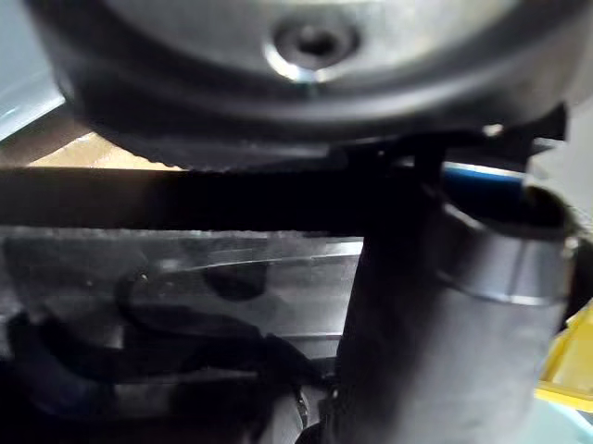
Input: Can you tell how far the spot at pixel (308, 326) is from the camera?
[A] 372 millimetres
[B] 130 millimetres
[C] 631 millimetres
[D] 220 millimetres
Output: B
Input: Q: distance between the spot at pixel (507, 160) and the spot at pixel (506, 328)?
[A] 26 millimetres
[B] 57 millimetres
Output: A
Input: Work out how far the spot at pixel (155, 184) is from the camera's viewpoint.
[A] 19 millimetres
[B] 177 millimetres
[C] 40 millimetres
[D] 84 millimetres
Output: D
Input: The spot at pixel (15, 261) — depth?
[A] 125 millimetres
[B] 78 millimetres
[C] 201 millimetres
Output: A
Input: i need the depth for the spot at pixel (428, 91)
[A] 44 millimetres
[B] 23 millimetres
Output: A
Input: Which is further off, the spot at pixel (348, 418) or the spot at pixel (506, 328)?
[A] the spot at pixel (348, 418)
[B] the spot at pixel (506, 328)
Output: A
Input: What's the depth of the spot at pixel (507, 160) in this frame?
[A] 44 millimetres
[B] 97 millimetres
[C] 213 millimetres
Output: A
